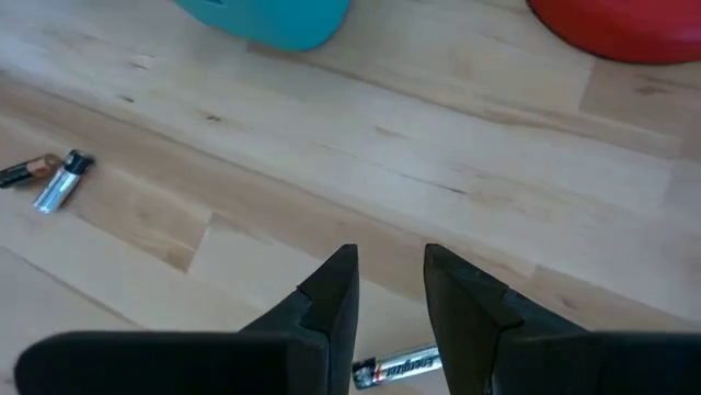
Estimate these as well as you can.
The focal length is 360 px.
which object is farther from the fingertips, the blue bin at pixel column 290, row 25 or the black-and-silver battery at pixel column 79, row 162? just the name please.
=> the black-and-silver battery
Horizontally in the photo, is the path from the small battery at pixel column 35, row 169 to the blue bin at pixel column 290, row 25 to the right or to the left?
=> right
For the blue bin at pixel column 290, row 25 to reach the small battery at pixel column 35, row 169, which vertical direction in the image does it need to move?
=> down
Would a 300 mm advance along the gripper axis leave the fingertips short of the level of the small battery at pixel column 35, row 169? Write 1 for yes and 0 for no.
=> 0
